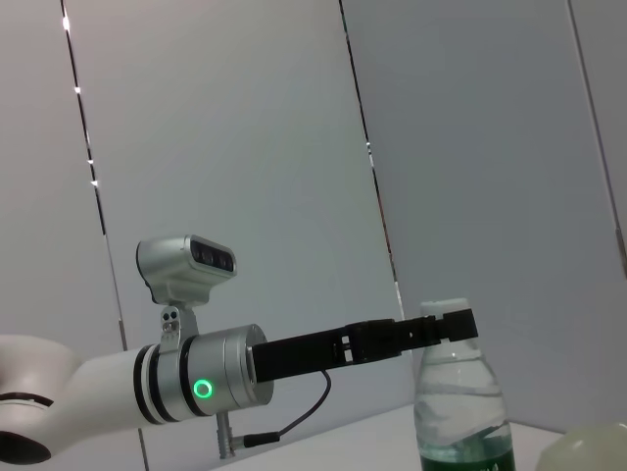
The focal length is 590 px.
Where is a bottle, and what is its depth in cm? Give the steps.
Location: (462, 426)
Opposite edges: (414, 413), (504, 402)
Apparent size = √((504 - 414)² + (413 - 402)²) = 91 px
True size ≈ 5.8 cm
Depth = focal length · true size / apparent size = 590 · 5.8 / 91 = 37.6 cm
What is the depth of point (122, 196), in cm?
77.9
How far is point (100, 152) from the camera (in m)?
0.775
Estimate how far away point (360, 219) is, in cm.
90.5
